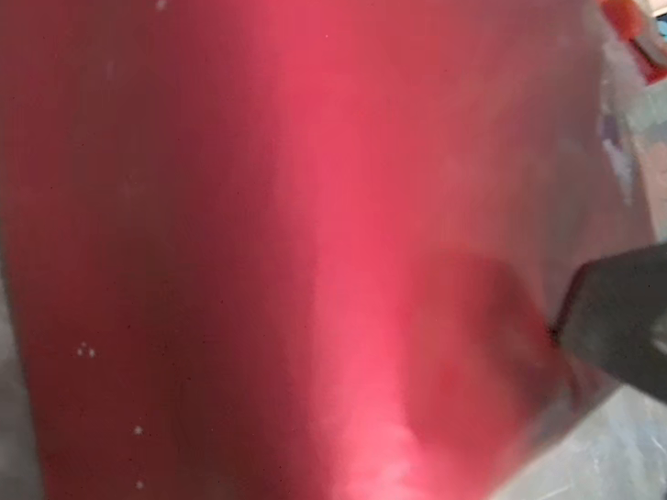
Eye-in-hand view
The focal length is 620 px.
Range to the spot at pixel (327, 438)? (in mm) about 84 millimetres
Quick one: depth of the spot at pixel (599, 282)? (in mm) about 119 millimetres
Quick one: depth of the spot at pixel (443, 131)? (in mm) about 106 millimetres
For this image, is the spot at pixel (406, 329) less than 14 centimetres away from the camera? yes
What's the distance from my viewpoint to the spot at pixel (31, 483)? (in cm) about 11.1 centimetres
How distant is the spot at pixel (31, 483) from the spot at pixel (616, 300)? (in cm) about 10.7 centimetres
